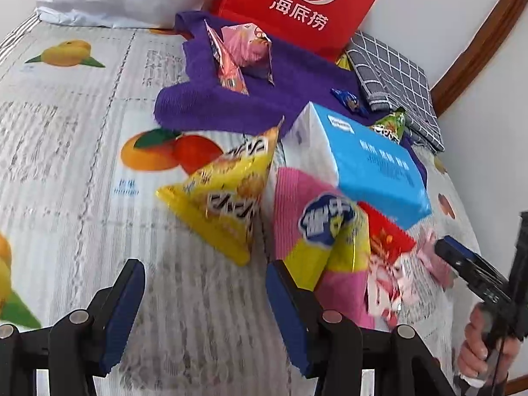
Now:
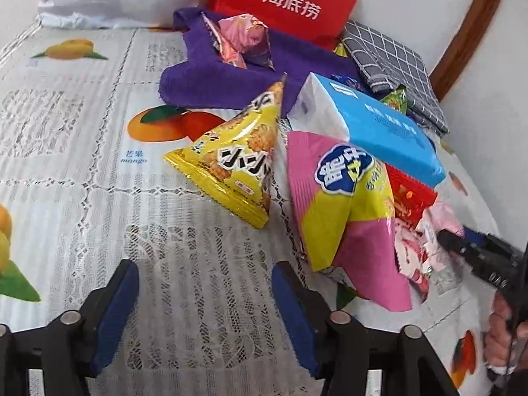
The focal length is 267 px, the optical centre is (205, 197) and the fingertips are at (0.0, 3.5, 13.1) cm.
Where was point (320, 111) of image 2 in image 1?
[314, 146]
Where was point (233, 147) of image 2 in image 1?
[223, 193]
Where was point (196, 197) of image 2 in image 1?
[185, 233]
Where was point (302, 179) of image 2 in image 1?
[286, 221]
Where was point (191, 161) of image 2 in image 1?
[182, 199]
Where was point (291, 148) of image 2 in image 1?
[280, 186]
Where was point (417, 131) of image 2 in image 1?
[409, 164]
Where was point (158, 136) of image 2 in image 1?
[151, 164]
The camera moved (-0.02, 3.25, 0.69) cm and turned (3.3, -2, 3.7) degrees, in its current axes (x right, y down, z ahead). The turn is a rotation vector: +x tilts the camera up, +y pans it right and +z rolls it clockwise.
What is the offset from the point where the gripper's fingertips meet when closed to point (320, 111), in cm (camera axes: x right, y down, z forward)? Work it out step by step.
In image 1: (314, 146)
Lens distortion: too large to triangulate
Estimated depth ≈ 18.5 cm
Right of the camera ≈ 8.9 cm
Down from the camera ≈ -6.6 cm
From the fingertips = (right, down, depth) - fingertips = (8.9, -6.6, 18.5) - (0.0, 3.5, 13.1) = (8.9, -10.1, 5.4) cm
Between the fingers? no
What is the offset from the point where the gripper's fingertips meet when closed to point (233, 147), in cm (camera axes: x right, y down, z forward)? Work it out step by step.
In image 1: (223, 193)
Lens distortion: small
Corrected for the turn = (223, 193) rotated by (-3.3, 2, -3.7) degrees = (233, 207)
Shift in y = 207 - 147 = 60 px
Pixels from centre = 207 - 197 = 10 px
Depth = (focal length * move down - pixels from centre * move ahead) / shift = (267 * 3.25 - 10 * 0.69) / 60 = (867.75 - 6.9) / 60 = 860.85 / 60 = 14.3 cm
Right of the camera = (x - centre x) * depth / focal length = (233 - 205) * 14.3 / 267 = 1.5 cm
Down from the camera = (y - centre y) * depth / focal length = (147 - 197) * 14.3 / 267 = -2.7 cm
From the fingertips = (right, down, depth) - fingertips = (1.5, -2.7, 14.3) - (0.0, 3.5, 13.1) = (1.5, -6.2, 1.2) cm
Between the fingers? no
